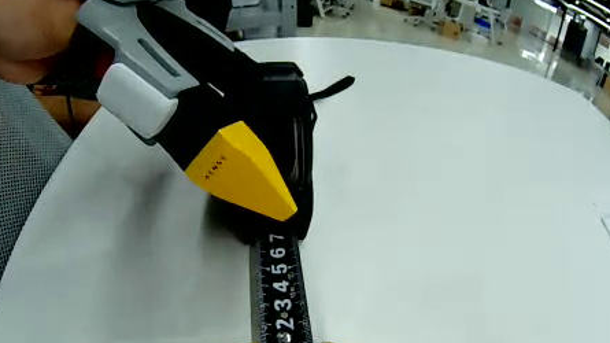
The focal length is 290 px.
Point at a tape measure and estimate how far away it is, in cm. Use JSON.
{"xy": [277, 273], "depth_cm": 13.6}
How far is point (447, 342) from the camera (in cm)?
12.5
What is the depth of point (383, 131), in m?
0.251
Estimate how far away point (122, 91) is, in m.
0.094
